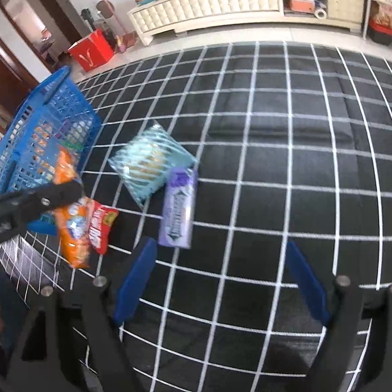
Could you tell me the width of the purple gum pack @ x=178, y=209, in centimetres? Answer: About 2.9 centimetres across.
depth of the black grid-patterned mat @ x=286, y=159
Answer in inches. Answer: I'd estimate 7.9 inches.
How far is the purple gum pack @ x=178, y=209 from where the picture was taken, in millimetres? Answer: Depth: 184 millimetres.
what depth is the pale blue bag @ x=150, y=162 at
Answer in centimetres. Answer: I'd estimate 19.9 centimetres.
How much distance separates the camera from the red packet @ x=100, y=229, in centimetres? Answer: About 20.8 centimetres from the camera.
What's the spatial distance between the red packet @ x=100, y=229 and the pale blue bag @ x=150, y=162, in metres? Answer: About 0.103 metres.
